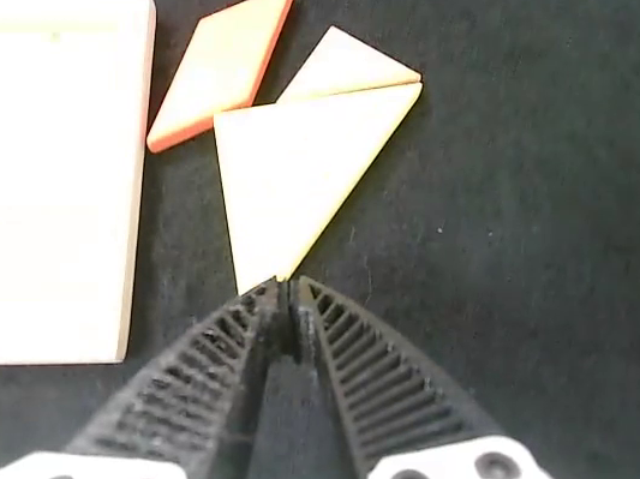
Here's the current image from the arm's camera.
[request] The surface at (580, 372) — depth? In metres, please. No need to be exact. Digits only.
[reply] 0.16
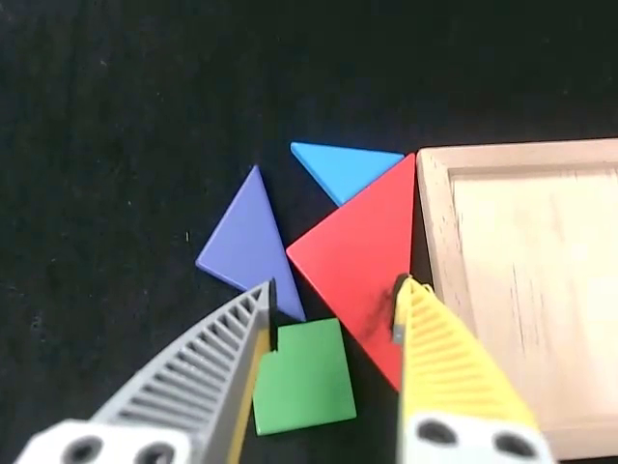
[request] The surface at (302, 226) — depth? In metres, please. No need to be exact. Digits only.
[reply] 0.18
